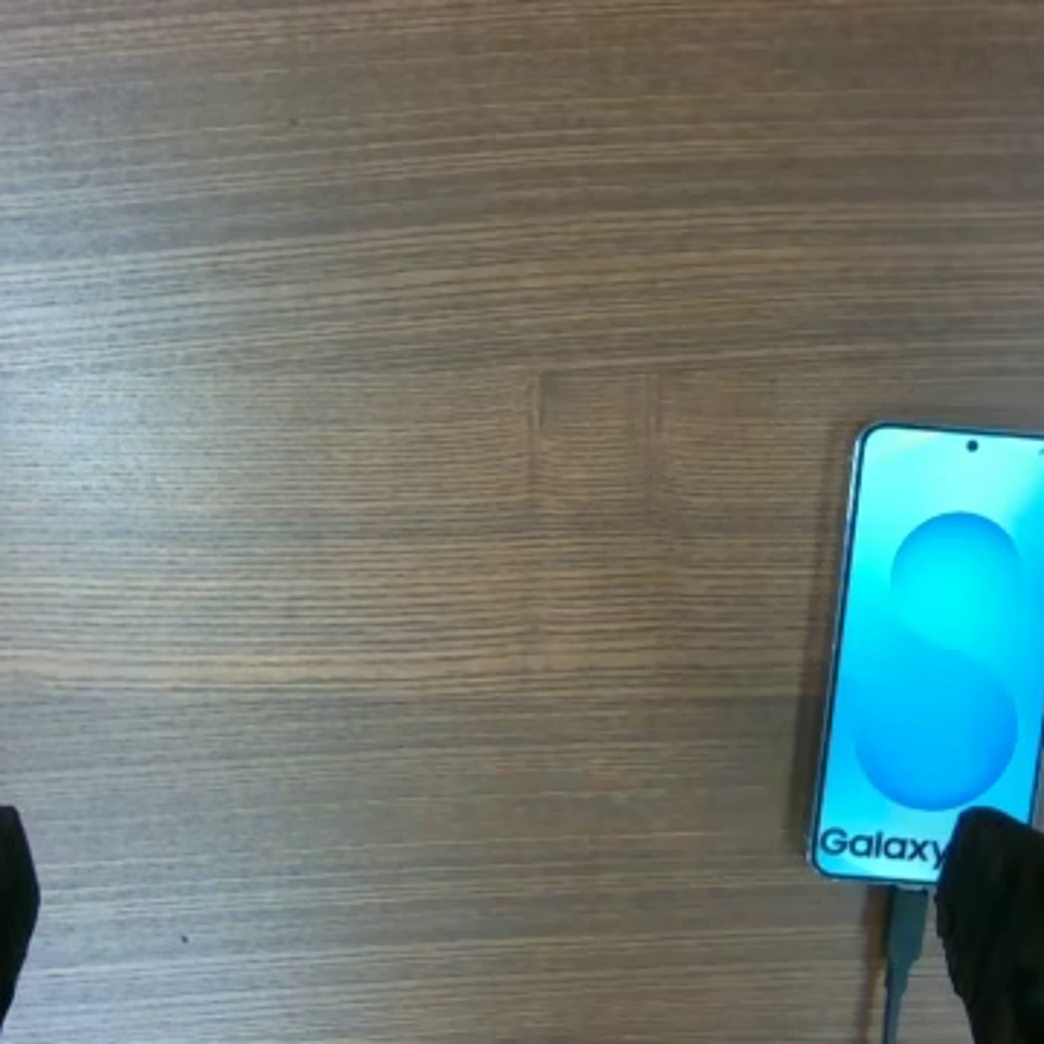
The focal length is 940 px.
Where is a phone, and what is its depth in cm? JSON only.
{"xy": [964, 494], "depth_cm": 28.6}
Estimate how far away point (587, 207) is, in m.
0.285
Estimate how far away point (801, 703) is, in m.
0.301
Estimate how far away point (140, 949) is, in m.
0.307
